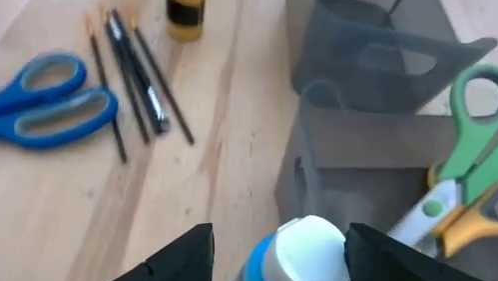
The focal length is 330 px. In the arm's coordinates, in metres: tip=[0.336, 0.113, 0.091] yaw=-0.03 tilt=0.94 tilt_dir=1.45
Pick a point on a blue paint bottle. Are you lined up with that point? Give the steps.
Blue paint bottle: at (287, 270)
Where the gripper would land, going straight down: (278, 236)
Offset right in the image ~ 0.001 m
Offset up in the image ~ -0.012 m
Image right, in the arm's axes = (cos(yaw), sin(yaw)) = (cos(-0.03), sin(-0.03)) = (1.000, -0.030)
Image up, in the arm's axes = (-sin(yaw), cos(yaw)) = (0.030, 1.000)
Move = offset right * image right + offset up * image up = 0.001 * (1.000, -0.030) + (-0.012) * (0.030, 1.000) = (0.001, -0.012) m
Goal = tip + move = (0.336, 0.113) + (0.001, -0.012) = (0.337, 0.101) m
Length of the move = sqrt(0.001**2 + (-0.012)**2) = 0.012 m
Lined up (within 0.02 m)? 0.012 < 0.02, so yes
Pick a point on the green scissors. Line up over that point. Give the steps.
Green scissors: at (485, 139)
Where the gripper would land, going straight down: (278, 236)
Offset right in the image ~ 0.145 m
Offset up in the image ~ 0.089 m
Image right, in the arm's axes = (cos(yaw), sin(yaw)) = (cos(-0.03), sin(-0.03)) = (1.000, -0.030)
Image up, in the arm's axes = (-sin(yaw), cos(yaw)) = (0.030, 1.000)
Move = offset right * image right + offset up * image up = 0.145 * (1.000, -0.030) + 0.089 * (0.030, 1.000) = (0.148, 0.085) m
Goal = tip + move = (0.336, 0.113) + (0.148, 0.085) = (0.484, 0.198) m
Length of the move = sqrt(0.148**2 + 0.085**2) = 0.171 m
Lined up before the move (within 0.02 m)? 0.171 >= 0.02, so no
